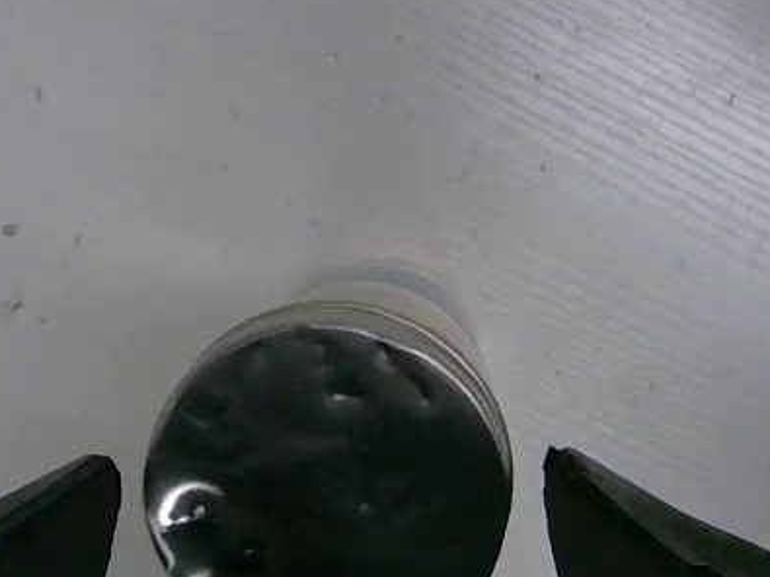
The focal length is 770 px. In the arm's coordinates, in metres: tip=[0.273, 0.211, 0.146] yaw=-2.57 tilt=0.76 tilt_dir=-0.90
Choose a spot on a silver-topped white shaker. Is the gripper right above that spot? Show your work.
Silver-topped white shaker: at (314, 523)
Where the gripper would land: (329, 467)
Error right in the image ≈ -0.001 m
Error up in the image ≈ -0.005 m
Image right, in the arm's axes = (cos(yaw), sin(yaw)) = (cos(-2.57), sin(-2.57)) = (-0.841, -0.541)
Image up, in the arm's axes = (-sin(yaw), cos(yaw)) = (0.541, -0.841)
Move = error right · image right + error up · image up = -0.001 · (-0.841, -0.541) + (-0.005) · (0.541, -0.841) = (-0.002, 0.005) m
Goal = tip + move = (0.273, 0.211) + (-0.002, 0.005) = (0.271, 0.216) m
Distance to move = √((-0.002)² + 0.005²) = 0.005 m
Lined up (within 0.02 m)? 0.005 < 0.02, so yes
